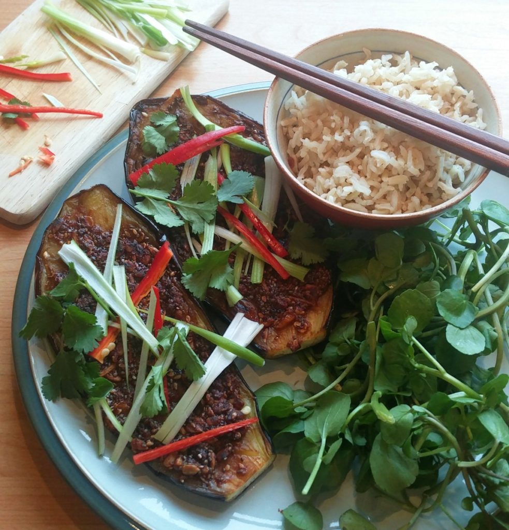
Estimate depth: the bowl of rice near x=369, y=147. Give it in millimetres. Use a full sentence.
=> The camera sees the bowl of rice near x=369, y=147 at a depth of 403 millimetres.
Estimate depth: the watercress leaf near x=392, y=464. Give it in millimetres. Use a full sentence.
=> The camera sees the watercress leaf near x=392, y=464 at a depth of 353 millimetres.
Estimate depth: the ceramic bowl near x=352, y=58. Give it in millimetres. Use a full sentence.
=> The camera sees the ceramic bowl near x=352, y=58 at a depth of 434 millimetres.
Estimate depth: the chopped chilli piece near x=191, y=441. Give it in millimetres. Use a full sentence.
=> The camera sees the chopped chilli piece near x=191, y=441 at a depth of 381 millimetres.
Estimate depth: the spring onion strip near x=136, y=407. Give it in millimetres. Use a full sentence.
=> The camera sees the spring onion strip near x=136, y=407 at a depth of 385 millimetres.
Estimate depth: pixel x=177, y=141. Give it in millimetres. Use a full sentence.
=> The camera sees pixel x=177, y=141 at a depth of 443 millimetres.
